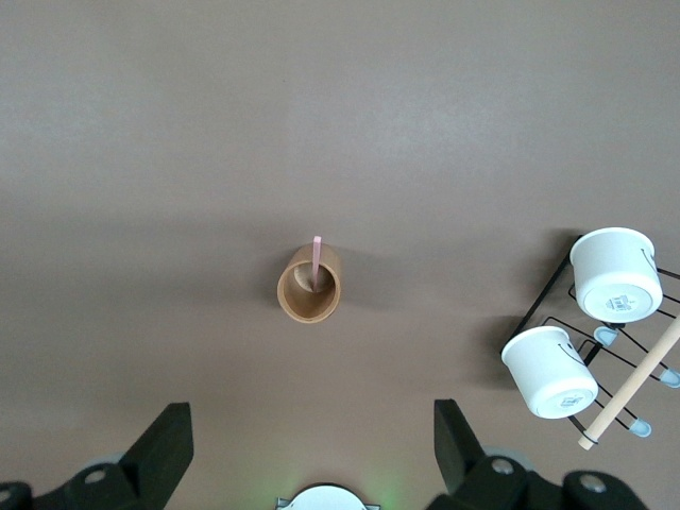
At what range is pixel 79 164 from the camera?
607 millimetres

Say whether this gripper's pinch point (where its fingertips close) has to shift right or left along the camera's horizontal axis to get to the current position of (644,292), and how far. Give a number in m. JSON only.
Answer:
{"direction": "right", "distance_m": 0.360}

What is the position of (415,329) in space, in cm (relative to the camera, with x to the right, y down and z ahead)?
(11.7, 11.7, 65.5)

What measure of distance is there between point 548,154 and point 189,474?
0.79 metres

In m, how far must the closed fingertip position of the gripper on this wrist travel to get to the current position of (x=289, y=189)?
0.48

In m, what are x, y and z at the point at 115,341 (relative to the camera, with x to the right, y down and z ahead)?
(-0.372, 0.139, 0.669)

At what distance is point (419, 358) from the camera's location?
0.67 metres

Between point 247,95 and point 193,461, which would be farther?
point 193,461

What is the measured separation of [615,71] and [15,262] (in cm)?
93.8

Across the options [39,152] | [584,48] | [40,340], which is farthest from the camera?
[40,340]

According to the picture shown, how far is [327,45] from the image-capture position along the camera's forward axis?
56.6 centimetres

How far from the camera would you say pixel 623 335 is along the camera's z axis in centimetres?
64.0

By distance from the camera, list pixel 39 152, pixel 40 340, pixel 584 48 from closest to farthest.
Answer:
pixel 584 48 → pixel 39 152 → pixel 40 340

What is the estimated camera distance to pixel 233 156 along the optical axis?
60.1 cm

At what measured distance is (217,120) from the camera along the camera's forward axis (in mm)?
590

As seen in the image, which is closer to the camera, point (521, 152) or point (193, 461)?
point (521, 152)

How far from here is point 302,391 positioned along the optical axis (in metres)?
0.68

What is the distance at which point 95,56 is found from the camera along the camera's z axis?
573 mm

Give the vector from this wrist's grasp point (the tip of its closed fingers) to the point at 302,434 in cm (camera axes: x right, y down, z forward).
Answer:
(-5.8, 24.3, 53.6)

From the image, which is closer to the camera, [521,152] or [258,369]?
[521,152]

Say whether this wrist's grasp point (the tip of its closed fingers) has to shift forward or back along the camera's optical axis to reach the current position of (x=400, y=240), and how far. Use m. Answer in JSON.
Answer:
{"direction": "forward", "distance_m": 0.461}

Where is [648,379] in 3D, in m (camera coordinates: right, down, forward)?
(0.499, 0.201, 0.663)

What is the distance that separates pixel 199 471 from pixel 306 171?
0.56m

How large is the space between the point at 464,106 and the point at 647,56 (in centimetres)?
25.5

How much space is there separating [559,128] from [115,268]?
700mm

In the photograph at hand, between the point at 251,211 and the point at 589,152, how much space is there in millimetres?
502

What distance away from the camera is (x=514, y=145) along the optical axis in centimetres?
59.1
